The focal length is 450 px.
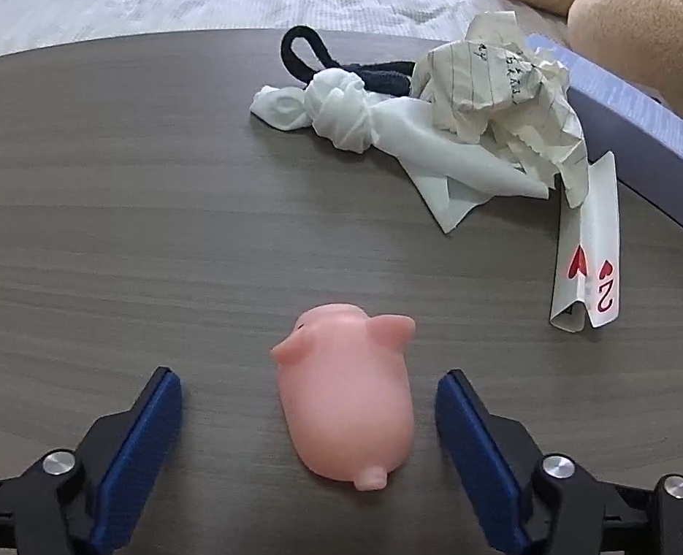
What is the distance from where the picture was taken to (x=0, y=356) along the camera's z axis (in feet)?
0.392

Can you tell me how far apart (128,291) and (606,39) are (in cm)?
47.3

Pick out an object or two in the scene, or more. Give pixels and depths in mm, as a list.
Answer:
- white cloth [383, 136]: 163 mm
- folded playing-card packet [587, 267]: 135 mm
- long blue carton [667, 160]: 161 mm
- worktop [17, 247]: 143 mm
- pink pig toy [350, 399]: 100 mm

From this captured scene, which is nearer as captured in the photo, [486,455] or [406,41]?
[486,455]

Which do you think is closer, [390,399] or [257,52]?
[390,399]

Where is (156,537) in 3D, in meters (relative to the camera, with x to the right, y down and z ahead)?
(-0.048, 0.071, 0.098)

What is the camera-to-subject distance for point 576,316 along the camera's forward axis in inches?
5.69

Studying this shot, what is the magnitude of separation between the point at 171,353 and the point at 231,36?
194 mm

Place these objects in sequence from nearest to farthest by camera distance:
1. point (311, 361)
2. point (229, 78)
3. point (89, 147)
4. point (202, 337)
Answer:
point (311, 361) → point (202, 337) → point (89, 147) → point (229, 78)

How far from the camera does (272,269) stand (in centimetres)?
14.7

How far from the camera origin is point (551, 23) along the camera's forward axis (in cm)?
52.2

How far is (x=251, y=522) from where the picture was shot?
0.104 m

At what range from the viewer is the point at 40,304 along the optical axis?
132mm

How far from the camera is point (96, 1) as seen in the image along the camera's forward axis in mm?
481

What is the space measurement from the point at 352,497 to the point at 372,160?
0.414ft

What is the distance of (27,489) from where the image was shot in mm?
58

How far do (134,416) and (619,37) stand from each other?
486mm

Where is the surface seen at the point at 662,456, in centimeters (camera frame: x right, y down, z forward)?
(11.2, 6.2, 11.7)
